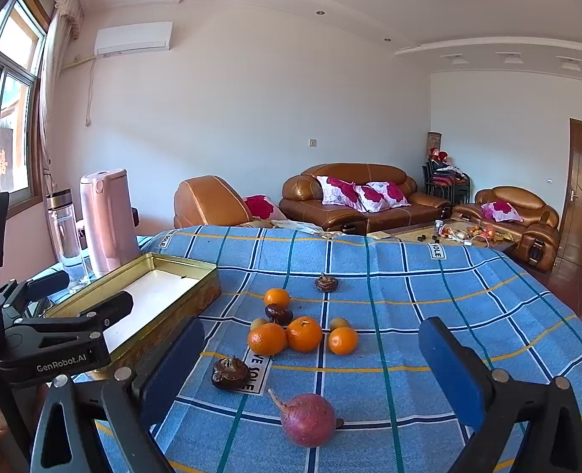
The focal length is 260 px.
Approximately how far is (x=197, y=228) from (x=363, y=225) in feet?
6.524

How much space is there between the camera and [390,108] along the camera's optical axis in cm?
339.4

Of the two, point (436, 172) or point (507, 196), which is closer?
point (507, 196)

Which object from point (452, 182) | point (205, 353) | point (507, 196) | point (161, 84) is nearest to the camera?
point (205, 353)

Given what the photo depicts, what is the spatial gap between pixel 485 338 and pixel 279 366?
0.302 meters

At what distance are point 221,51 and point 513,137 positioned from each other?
161.77 inches

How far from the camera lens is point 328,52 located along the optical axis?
269.0 cm

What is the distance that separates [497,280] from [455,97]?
4.557 meters

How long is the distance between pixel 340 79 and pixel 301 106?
73.1 cm

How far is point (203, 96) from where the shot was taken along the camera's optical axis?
2.249 m

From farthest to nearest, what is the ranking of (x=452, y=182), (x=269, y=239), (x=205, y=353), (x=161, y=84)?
(x=452, y=182), (x=161, y=84), (x=269, y=239), (x=205, y=353)

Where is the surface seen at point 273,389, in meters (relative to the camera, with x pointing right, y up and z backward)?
(-0.022, -0.168, -0.250)

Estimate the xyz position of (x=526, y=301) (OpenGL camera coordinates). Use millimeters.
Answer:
(388, -107, -288)

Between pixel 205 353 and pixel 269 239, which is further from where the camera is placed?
pixel 269 239

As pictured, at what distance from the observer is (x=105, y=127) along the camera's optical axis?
186.4cm

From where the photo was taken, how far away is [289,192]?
2823 mm

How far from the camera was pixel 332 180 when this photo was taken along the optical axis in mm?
2676

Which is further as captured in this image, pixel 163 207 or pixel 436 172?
pixel 436 172

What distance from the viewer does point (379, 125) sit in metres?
3.387

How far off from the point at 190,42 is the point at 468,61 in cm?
394.0

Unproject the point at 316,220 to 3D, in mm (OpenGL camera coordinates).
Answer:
(230, 147, -2330)

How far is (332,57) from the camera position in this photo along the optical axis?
273.7cm

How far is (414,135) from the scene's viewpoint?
3783mm
